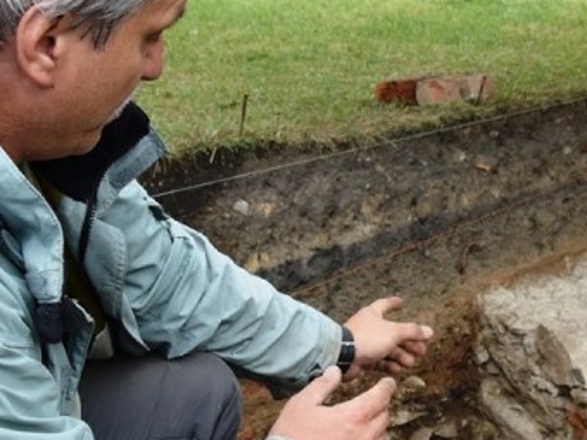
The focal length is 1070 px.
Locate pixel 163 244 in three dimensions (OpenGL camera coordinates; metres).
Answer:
(-0.25, -0.05, -2.14)

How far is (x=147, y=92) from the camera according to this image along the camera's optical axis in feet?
18.4

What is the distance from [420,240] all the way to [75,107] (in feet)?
11.3

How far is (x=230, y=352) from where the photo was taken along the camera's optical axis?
2265mm

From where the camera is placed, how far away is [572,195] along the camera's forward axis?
5.32 m

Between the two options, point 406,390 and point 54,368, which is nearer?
point 54,368

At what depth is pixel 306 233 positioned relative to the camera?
449 centimetres

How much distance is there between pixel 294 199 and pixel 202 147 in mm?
422

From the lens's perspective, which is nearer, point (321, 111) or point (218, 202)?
point (218, 202)

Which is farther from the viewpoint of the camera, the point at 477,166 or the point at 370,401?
the point at 477,166

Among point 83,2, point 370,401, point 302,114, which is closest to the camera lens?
point 83,2

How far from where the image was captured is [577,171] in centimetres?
534

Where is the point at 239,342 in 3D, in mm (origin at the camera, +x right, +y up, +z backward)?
(-109, -255, -2259)

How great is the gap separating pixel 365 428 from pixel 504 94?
4.10 m

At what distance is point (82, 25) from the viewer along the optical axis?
1446 mm

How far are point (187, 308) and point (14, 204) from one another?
2.63 feet

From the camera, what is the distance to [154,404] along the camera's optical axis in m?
2.00

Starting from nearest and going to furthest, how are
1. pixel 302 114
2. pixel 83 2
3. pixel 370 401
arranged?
pixel 83 2
pixel 370 401
pixel 302 114

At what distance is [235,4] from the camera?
973 centimetres

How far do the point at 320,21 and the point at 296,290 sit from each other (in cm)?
456

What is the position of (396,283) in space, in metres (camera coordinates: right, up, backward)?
(0.46, -0.28, -4.76)

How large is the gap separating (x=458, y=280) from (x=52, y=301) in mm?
3719

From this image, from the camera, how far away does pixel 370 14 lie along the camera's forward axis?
909 cm
